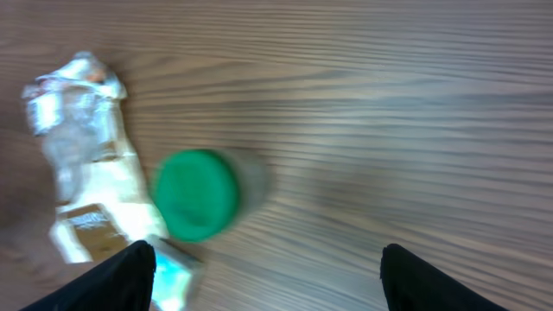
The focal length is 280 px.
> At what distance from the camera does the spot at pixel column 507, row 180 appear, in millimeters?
approximately 206 millimeters
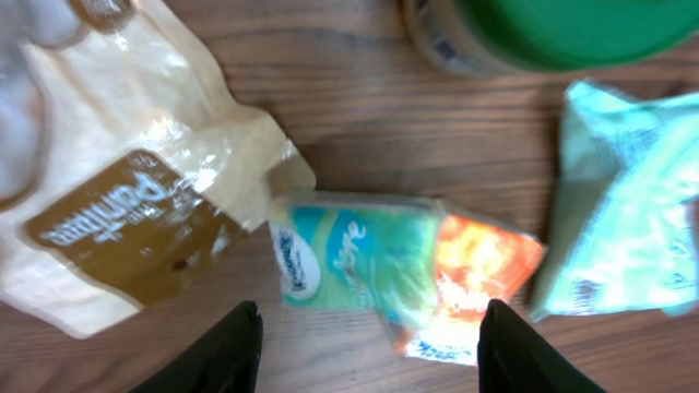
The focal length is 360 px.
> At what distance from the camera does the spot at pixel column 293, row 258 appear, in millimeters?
approximately 154 millimeters
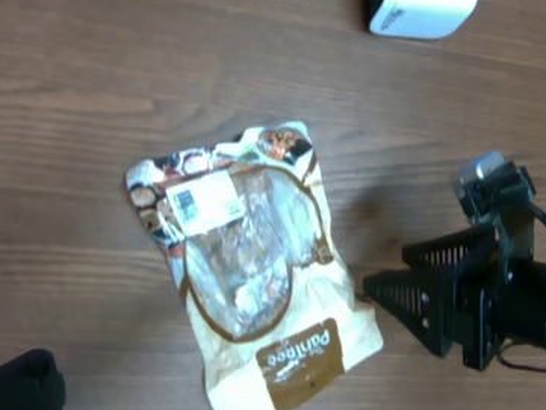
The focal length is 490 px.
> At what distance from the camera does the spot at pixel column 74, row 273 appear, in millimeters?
approximately 384 millimeters
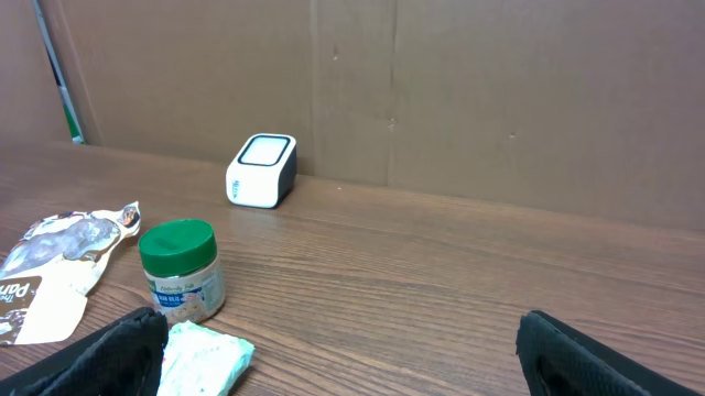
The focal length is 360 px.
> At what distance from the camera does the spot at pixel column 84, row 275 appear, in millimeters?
approximately 379 millimeters
